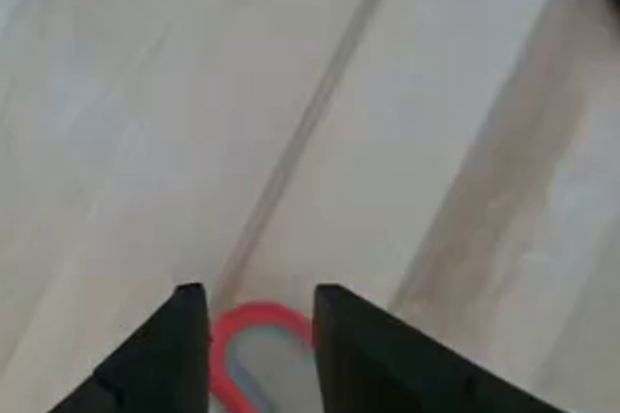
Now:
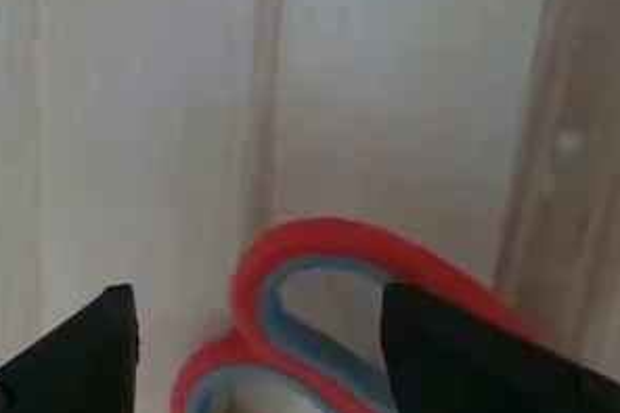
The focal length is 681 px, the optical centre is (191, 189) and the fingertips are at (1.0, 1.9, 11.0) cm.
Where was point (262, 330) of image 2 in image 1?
[225, 371]
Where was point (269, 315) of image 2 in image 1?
[229, 362]
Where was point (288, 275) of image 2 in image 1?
[245, 337]
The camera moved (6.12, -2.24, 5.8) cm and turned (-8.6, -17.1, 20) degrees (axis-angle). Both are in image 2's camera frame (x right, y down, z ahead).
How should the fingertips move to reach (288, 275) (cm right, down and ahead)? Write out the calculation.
In image 1: (245, 337)
Lens distortion: small
Corrected for the turn = (245, 337) rotated by (8.6, 17.1, -20) degrees = (488, 176)
Parallax in x = 488 − 288 = 200 px
Pixels from centre = 488 − 191 = 297 px
Depth = (focal length × move right − pixels from centre × move ahead) / parallax = (681 × 6.12 − 297 × 5.8) / 200 = (4167.72 − 1722.6) / 200 = 2445.12 / 200 = 12.2 cm
Right of the camera = (x − centre x) × depth / focal length = (288 − 191) × 12.2 / 681 = 1.7 cm
Down from the camera = (y − centre y) × depth / focal length = (275 − 189) × 12.2 / 681 = 1.5 cm
Offset = (right, down, depth) − fingertips = (1.7, 1.5, 12.2) − (1.0, 1.9, 11.0) = (0.7, -0.4, 1.2) cm
Between the fingers? maybe
